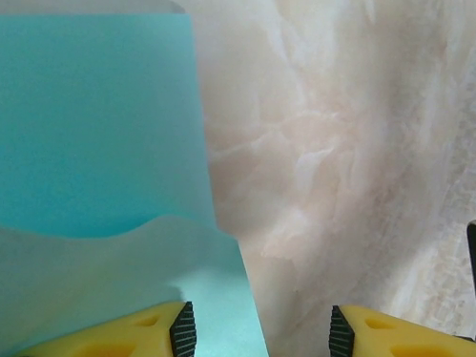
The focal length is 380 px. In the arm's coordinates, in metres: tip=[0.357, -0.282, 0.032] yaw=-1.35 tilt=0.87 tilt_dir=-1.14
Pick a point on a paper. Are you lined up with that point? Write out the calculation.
Paper: at (74, 124)
Where the gripper would land if lowered vertically: (213, 295)
Offset right in the image ≈ -0.032 m
Offset up in the image ≈ 0.051 m
Image right, in the arm's axes = (cos(yaw), sin(yaw)) = (cos(-1.35), sin(-1.35)) = (0.219, -0.976)
Image up, in the arm's axes = (-sin(yaw), cos(yaw)) = (0.976, 0.219)
Move = offset right × image right + offset up × image up = -0.032 × (0.219, -0.976) + 0.051 × (0.976, 0.219) = (0.043, 0.042) m
New position = tip + move = (0.357, -0.282) + (0.043, 0.042) = (0.400, -0.240) m
Distance to move = √(0.043² + 0.042²) = 0.060 m
Lined up (within 0.02 m)? 0.060 ≥ 0.02, so no
